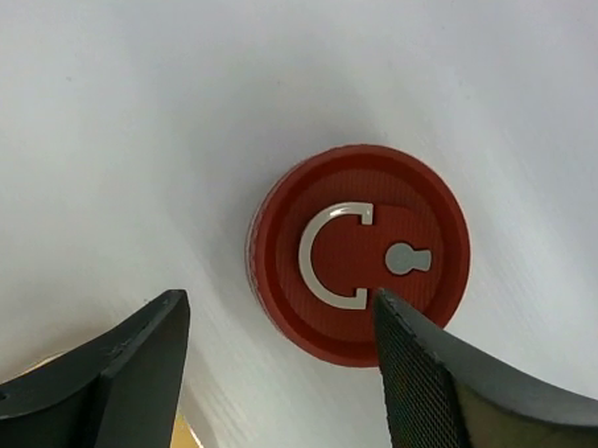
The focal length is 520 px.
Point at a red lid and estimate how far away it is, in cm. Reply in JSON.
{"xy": [359, 221], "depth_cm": 26.6}
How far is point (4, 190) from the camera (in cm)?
30.0
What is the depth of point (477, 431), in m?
0.07
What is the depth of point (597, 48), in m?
0.37
